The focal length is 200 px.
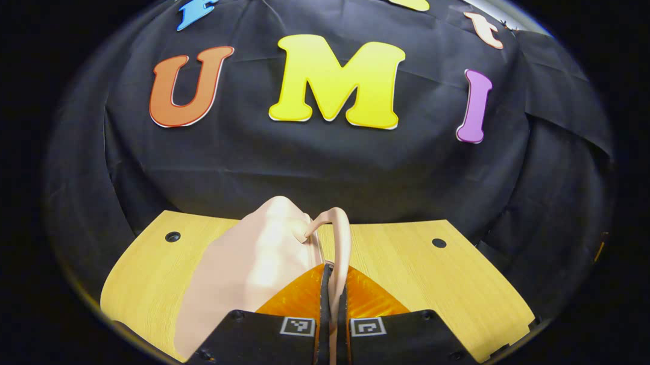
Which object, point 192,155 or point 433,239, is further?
point 433,239

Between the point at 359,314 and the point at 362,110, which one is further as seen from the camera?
the point at 362,110

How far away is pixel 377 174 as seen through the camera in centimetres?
55.8

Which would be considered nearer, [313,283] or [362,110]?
[313,283]

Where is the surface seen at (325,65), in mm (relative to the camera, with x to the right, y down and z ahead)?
(-3, -351, 422)

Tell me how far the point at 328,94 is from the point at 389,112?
178 mm

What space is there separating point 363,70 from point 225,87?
0.383 m

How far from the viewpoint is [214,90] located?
16.49 inches

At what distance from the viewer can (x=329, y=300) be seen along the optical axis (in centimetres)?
8.7

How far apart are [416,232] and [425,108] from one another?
470mm

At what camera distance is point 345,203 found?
597 millimetres

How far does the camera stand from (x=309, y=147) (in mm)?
510

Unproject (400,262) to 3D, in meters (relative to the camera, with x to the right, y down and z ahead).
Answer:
(0.203, 0.249, 0.454)

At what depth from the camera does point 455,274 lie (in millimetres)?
387

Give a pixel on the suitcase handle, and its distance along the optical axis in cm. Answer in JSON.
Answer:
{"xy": [343, 243], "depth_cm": 11.4}

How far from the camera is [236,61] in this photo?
39.2 centimetres

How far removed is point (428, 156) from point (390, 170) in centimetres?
14.3

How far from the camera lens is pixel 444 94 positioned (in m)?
0.469
